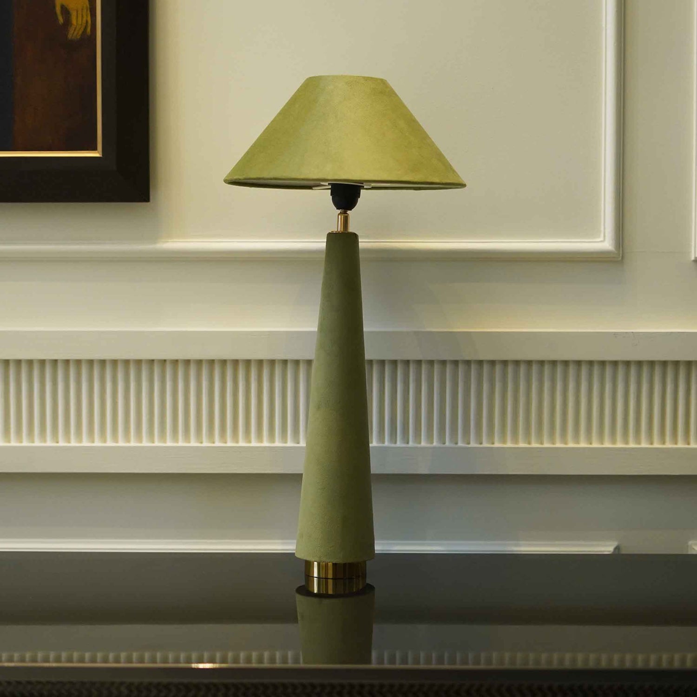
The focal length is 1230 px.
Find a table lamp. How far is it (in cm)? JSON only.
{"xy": [346, 166], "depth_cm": 146.3}
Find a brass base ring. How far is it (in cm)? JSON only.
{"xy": [334, 576], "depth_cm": 157.9}
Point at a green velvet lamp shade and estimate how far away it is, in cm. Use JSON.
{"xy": [344, 142], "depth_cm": 148.0}
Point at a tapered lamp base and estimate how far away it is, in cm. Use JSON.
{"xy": [337, 427], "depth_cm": 155.5}
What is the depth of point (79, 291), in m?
1.804
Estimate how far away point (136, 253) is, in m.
1.790
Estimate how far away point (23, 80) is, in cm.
177.0
